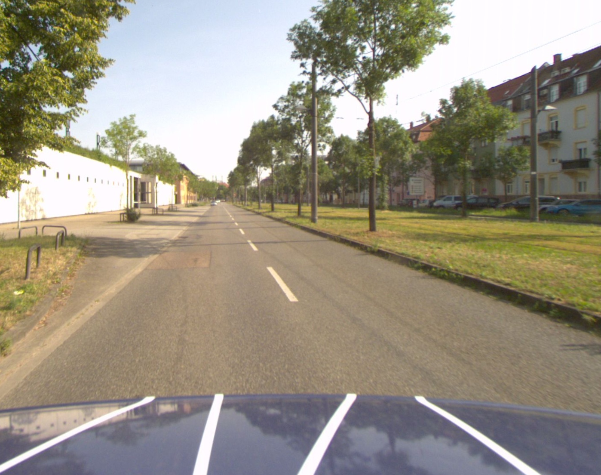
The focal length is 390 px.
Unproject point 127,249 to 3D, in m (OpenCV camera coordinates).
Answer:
(-5.89, 0.44, 12.42)

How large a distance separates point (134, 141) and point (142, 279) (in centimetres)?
1917

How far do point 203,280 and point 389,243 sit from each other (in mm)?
6358

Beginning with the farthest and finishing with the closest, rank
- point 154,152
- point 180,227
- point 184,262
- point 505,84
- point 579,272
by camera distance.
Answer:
point 505,84
point 154,152
point 180,227
point 184,262
point 579,272

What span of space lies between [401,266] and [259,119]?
104ft

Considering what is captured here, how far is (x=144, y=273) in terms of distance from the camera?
8.72m

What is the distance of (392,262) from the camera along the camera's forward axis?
9.91 m

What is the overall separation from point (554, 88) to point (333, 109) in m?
36.3

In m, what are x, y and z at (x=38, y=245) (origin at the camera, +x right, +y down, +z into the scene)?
(-8.79, 0.32, 11.70)

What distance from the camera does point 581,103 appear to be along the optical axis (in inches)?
1818

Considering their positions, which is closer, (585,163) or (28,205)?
(28,205)

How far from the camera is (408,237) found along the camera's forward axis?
14202mm

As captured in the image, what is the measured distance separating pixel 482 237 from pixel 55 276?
44.4ft

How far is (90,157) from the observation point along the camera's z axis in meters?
35.3

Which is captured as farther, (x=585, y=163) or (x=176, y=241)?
(x=585, y=163)

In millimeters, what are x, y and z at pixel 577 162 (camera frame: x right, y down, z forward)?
(27078, -7908, 45973)

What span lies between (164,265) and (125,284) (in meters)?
2.35

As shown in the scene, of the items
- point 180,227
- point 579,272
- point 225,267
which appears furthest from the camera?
point 180,227

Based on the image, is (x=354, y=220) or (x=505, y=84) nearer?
(x=354, y=220)

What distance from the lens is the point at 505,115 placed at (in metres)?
25.9

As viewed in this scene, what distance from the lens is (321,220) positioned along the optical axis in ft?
76.5

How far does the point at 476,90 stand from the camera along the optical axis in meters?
27.2

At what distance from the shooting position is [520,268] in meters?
8.60
